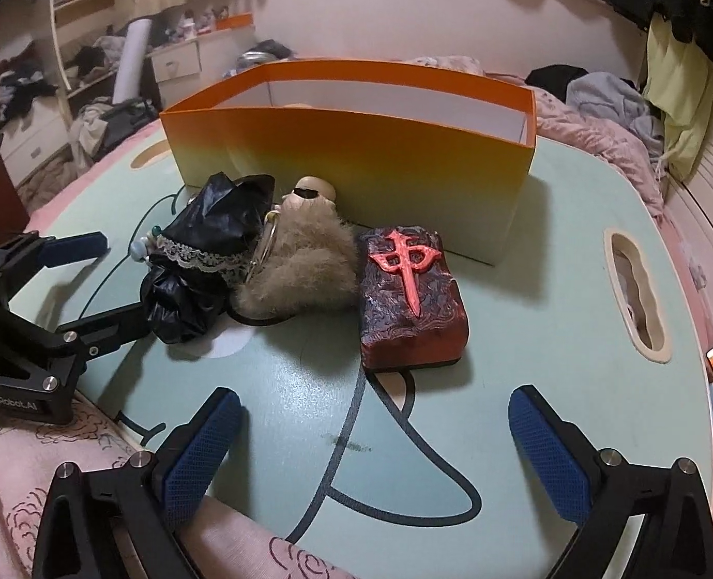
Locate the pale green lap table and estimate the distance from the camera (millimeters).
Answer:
[556,283], 146 millimeters

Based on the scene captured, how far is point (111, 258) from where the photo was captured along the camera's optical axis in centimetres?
18.1

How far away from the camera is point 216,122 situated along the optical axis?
0.159 meters

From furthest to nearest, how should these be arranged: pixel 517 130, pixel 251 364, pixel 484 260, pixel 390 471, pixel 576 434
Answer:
1. pixel 517 130
2. pixel 484 260
3. pixel 251 364
4. pixel 390 471
5. pixel 576 434

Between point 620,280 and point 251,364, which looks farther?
point 620,280

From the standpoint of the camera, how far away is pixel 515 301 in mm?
141

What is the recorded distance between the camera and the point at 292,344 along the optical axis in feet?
0.435

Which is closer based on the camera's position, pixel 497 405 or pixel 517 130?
pixel 497 405

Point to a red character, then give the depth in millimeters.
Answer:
(408, 294), 111 millimeters

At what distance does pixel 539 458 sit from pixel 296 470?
82mm

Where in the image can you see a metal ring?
(270, 237)

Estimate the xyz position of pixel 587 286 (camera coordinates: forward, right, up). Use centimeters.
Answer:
(14.4, 12.9, 0.3)

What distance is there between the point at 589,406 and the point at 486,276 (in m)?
0.082

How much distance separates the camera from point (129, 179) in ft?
0.857

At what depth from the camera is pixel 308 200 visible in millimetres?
116

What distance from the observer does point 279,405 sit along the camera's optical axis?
115 millimetres

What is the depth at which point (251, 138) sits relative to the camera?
0.159 metres

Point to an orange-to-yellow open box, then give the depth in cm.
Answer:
(353, 153), 14.1 cm

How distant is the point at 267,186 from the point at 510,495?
0.541ft

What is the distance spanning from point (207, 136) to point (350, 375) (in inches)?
6.70

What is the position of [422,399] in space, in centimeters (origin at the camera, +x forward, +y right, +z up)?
(11.4, 2.5, -4.2)

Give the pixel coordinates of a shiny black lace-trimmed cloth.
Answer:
(208, 237)
